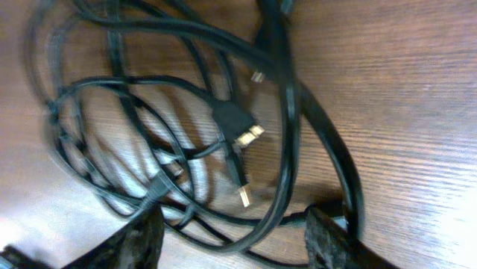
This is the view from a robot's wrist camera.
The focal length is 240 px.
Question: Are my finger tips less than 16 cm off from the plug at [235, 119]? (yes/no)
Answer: Yes.

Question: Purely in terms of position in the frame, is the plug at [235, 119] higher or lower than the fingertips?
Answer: Higher.

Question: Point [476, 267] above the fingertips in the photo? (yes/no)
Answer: No.

